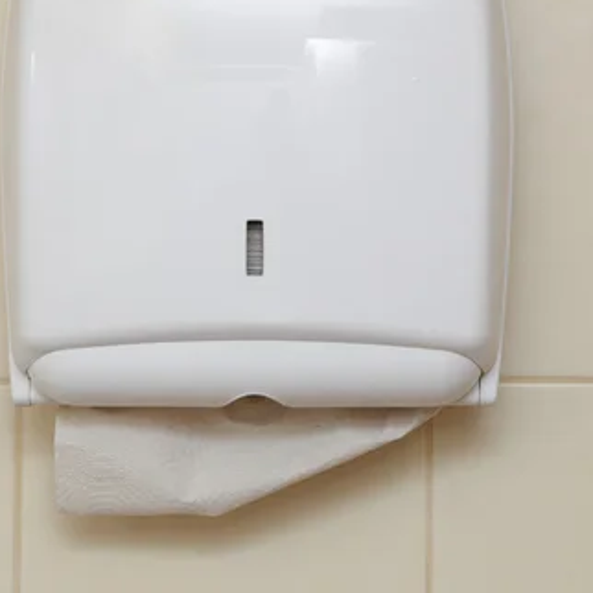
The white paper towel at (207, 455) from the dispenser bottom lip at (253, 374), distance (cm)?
roughly 7 cm
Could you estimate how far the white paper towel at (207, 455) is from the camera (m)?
Roughly 0.97 m.
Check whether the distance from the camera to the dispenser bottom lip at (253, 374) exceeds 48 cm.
yep
